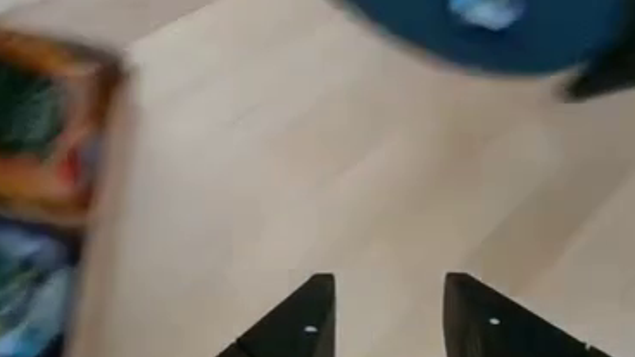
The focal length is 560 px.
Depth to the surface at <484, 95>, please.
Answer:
The z-distance from the camera to the surface at <484, 95> is 41.6 cm.
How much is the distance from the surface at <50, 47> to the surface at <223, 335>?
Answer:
In the real scene, the surface at <50, 47> and the surface at <223, 335> are separated by 17.2 cm, point to point.
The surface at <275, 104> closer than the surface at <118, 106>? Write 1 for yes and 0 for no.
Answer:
0
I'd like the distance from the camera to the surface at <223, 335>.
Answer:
The photo places the surface at <223, 335> at a depth of 30.9 cm.
